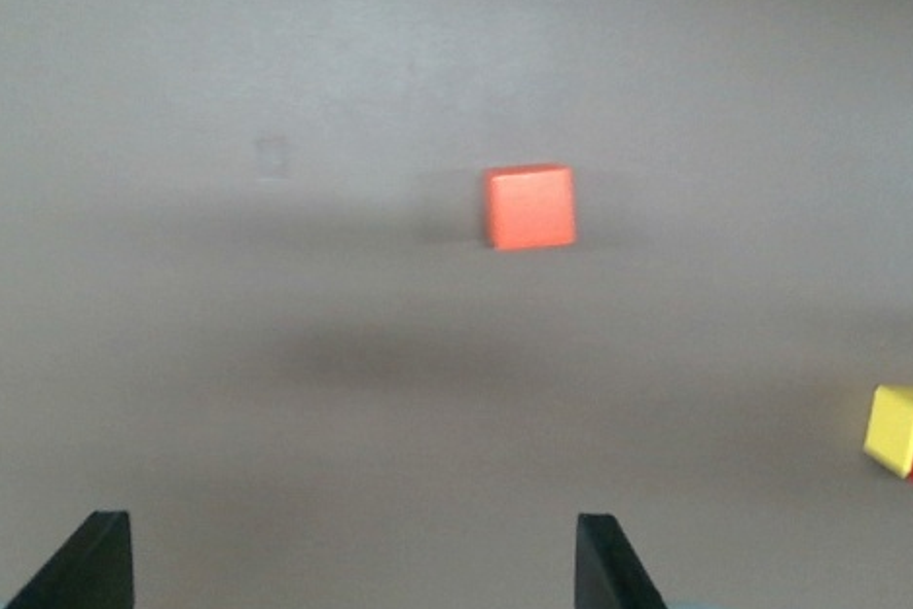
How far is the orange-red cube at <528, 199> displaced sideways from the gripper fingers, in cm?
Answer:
Right: 9.1 centimeters.
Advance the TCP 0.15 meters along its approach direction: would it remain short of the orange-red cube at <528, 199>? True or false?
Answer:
True.
